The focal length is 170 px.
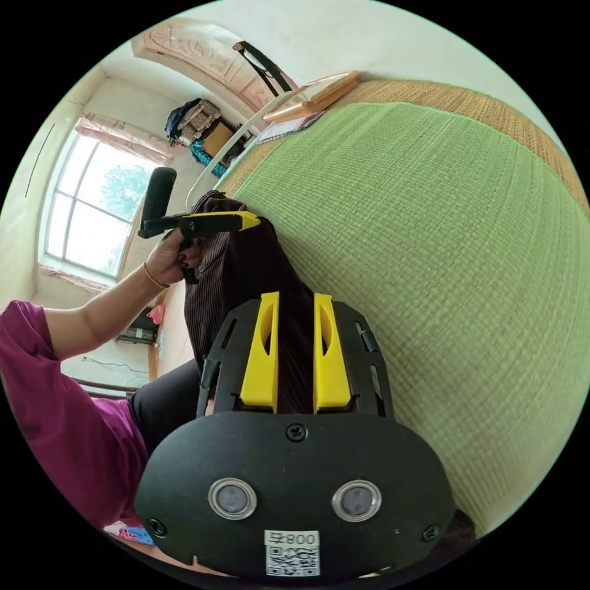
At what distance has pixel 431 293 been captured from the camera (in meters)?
0.181

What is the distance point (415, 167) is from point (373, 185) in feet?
0.308

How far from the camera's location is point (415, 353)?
0.178m

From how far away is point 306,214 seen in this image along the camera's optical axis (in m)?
0.347

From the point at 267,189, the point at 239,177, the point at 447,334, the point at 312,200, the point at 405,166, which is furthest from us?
the point at 239,177

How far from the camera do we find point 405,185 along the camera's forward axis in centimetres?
22.4

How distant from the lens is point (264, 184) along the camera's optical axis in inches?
19.64

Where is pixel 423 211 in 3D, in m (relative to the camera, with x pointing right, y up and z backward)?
(0.196, 0.138, -0.203)

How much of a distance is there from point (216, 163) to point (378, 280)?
3.789ft

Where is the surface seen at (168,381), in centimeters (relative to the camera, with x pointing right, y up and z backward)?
(-38.3, -23.9, -39.2)

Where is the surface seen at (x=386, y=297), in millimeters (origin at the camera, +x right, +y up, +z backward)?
(122, 5, -218)

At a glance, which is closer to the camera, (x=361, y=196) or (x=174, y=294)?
(x=361, y=196)

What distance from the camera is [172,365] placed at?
2.396 m

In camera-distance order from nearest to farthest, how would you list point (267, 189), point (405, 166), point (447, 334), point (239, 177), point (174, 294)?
point (447, 334)
point (405, 166)
point (267, 189)
point (239, 177)
point (174, 294)

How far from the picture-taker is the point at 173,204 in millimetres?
2664

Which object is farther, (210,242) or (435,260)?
(210,242)

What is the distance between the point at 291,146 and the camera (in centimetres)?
48.4

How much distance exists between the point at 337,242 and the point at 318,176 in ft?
0.714

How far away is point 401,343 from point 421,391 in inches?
2.66

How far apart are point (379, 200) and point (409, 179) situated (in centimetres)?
7.2

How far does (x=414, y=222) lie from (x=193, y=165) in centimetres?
393.0

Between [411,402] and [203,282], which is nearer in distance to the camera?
[411,402]

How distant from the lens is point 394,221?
0.230 metres
